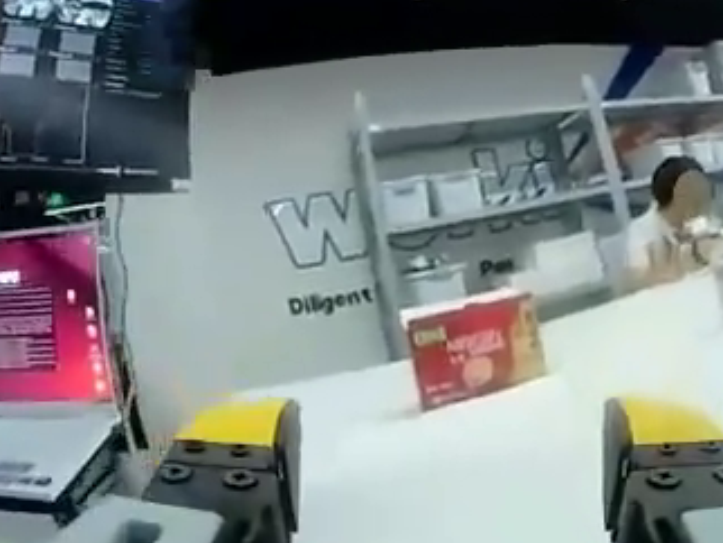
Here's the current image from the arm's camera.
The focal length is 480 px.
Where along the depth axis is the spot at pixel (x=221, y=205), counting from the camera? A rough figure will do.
~116 inches
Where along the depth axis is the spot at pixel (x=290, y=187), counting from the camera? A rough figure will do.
~119 inches
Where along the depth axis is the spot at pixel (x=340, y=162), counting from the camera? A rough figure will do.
~120 inches
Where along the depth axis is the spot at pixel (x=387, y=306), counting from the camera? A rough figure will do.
~119 inches
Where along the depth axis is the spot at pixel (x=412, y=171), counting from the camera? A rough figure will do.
~121 inches
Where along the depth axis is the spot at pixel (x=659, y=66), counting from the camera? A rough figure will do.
~131 inches
